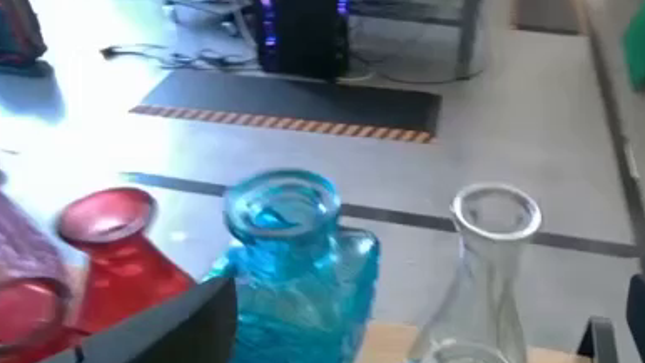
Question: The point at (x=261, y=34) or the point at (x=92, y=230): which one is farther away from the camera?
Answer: point at (x=261, y=34)

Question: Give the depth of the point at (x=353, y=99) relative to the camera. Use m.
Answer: 2.77

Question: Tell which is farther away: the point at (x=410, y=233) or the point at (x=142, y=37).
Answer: point at (x=142, y=37)

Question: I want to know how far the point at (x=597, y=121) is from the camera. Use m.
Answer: 2.56

